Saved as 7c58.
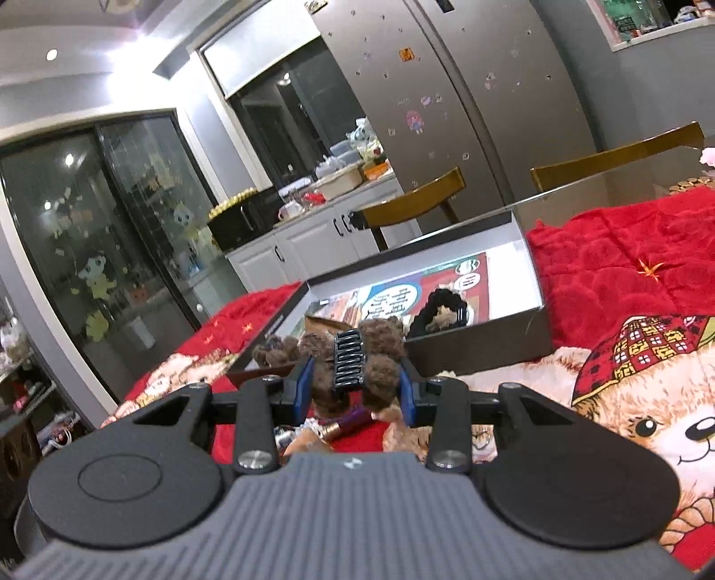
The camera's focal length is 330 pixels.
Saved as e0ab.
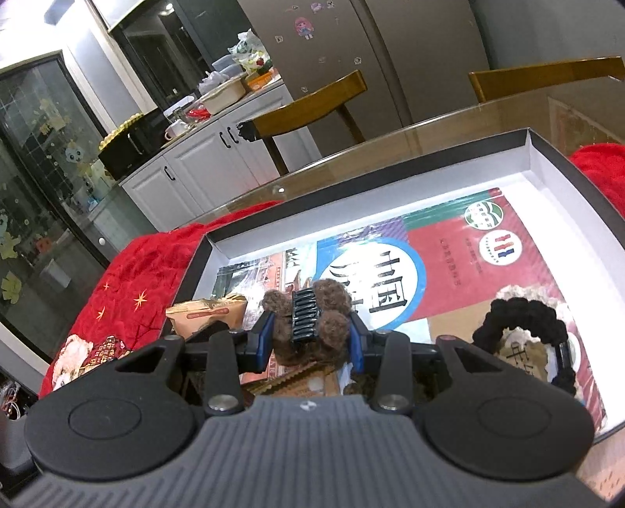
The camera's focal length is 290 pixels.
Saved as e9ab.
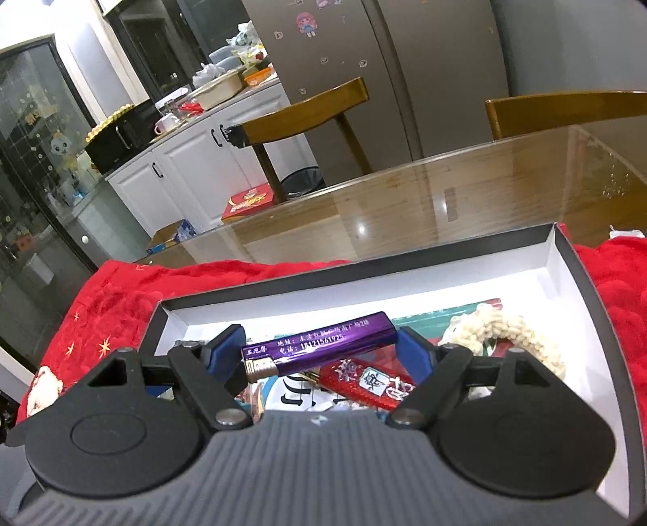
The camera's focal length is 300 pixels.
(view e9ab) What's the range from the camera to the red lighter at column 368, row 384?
Its depth is about 15.2 centimetres.

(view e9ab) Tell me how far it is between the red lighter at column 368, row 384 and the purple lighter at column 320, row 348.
It's about 4.5 centimetres.

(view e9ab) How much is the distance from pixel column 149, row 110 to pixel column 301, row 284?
~199.5 centimetres

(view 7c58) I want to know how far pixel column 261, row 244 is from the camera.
213.6 centimetres or so.

